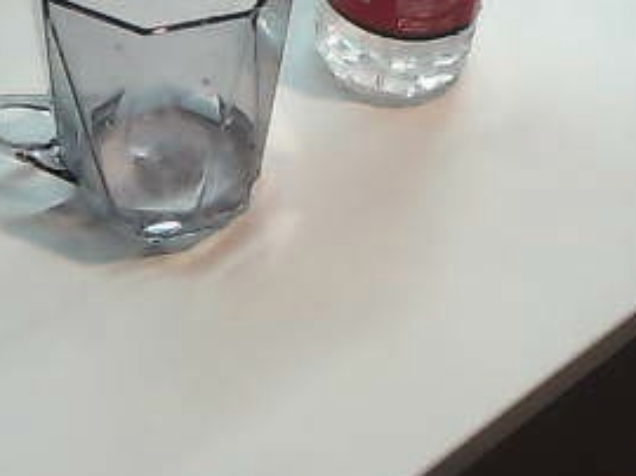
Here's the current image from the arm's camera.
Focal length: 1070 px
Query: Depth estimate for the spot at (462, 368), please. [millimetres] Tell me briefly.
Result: The z-distance from the camera to the spot at (462, 368) is 347 millimetres.
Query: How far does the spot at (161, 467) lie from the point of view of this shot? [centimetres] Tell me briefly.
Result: The camera sees the spot at (161, 467) at a depth of 31.7 centimetres.
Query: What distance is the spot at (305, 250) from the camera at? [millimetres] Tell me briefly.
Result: The spot at (305, 250) appears at a camera distance of 371 millimetres.
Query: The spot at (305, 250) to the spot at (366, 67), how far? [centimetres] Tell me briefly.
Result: As the crow flies, the spot at (305, 250) to the spot at (366, 67) is 8.6 centimetres.
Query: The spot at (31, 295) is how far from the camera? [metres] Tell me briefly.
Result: The depth of the spot at (31, 295) is 0.350 metres.
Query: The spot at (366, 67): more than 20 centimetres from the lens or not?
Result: Yes.
